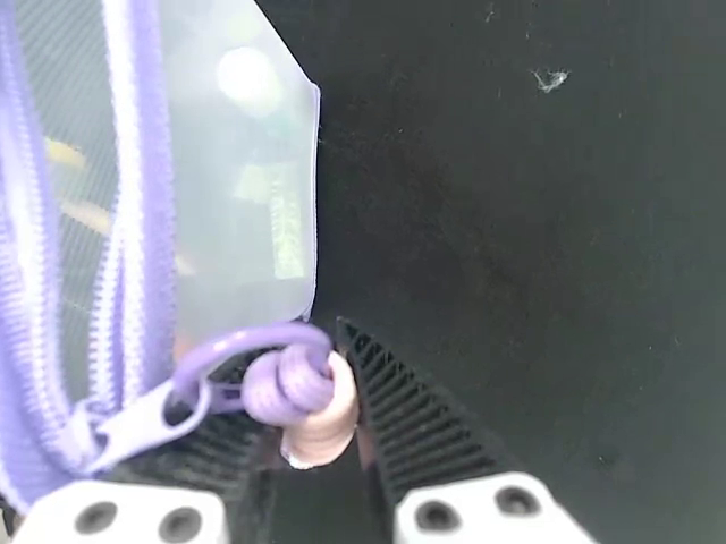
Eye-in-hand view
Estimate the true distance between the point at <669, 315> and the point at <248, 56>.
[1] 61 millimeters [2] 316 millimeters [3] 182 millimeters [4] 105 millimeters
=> [2]
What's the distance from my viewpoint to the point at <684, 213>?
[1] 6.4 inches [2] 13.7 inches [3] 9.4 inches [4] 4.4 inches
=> [2]
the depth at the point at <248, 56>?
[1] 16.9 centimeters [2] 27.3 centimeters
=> [2]
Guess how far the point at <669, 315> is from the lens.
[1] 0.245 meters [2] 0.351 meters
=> [2]
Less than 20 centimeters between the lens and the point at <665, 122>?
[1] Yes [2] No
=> [2]
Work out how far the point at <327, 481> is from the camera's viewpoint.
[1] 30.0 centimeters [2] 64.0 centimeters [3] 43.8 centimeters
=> [1]
